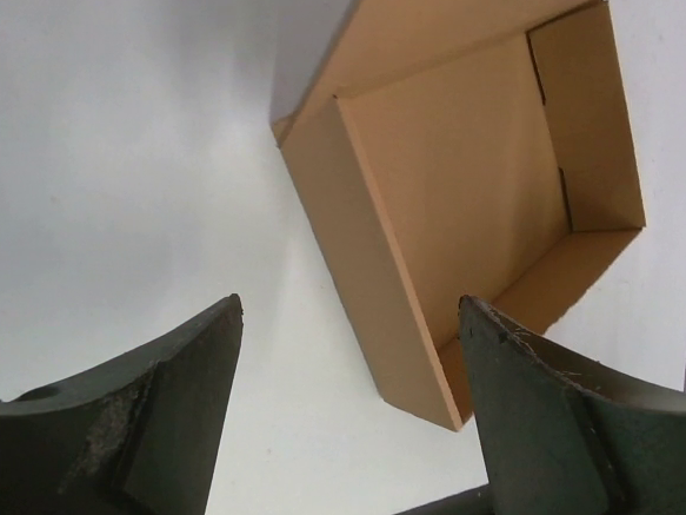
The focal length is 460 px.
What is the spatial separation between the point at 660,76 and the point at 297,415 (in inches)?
21.76

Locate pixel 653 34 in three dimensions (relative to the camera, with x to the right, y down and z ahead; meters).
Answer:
(0.349, -0.250, 0.495)

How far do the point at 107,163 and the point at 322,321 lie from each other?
13.5 cm

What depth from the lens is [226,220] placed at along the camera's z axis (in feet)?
0.744

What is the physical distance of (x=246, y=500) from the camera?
9.44 inches

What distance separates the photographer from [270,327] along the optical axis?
0.800 ft

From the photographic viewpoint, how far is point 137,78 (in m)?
0.200

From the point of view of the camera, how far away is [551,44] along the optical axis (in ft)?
1.136

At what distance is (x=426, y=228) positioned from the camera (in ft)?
0.989

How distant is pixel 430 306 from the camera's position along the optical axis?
0.307 meters

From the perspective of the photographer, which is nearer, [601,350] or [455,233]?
[455,233]

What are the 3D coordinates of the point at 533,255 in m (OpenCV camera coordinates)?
(0.157, -0.003, 0.373)

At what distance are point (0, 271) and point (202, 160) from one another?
3.66 inches

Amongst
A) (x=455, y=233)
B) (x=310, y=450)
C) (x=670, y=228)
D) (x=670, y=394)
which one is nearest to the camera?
(x=670, y=394)

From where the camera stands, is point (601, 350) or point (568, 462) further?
point (601, 350)

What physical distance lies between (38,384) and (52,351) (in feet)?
0.045

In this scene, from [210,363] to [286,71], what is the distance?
6.83 inches

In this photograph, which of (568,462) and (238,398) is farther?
(238,398)

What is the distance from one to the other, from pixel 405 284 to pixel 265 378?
0.093 meters

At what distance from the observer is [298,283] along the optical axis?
9.94 inches

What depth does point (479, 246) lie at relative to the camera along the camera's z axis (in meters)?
0.334

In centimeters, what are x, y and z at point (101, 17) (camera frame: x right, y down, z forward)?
(-10.1, -10.1, 19.0)

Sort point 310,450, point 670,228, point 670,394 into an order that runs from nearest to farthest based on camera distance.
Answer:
1. point 670,394
2. point 310,450
3. point 670,228
